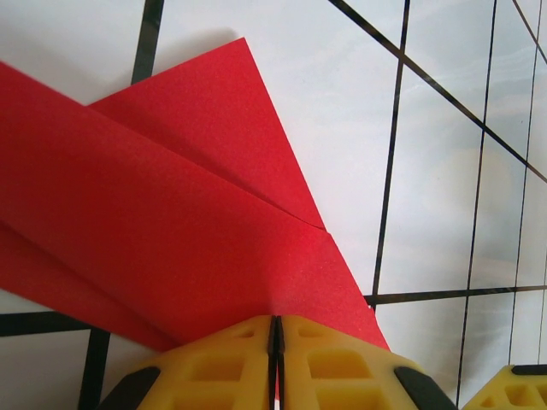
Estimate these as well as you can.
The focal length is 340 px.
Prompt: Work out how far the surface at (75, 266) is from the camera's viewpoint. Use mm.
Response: Somewhere near 62 mm.

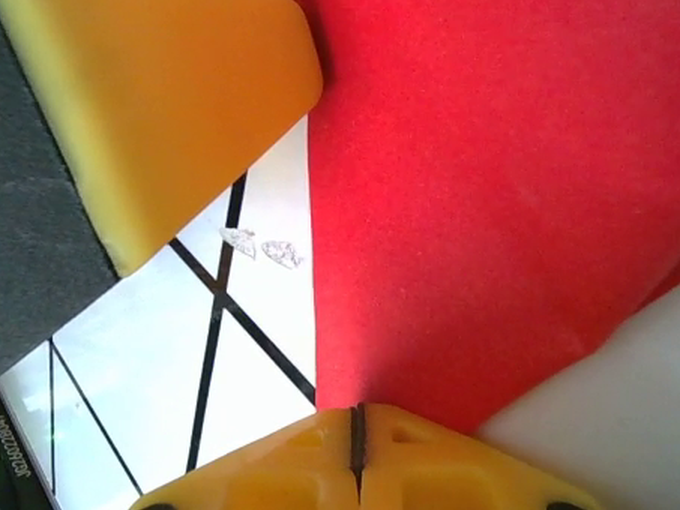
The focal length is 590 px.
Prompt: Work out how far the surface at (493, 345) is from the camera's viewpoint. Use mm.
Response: Somewhere near 77 mm.

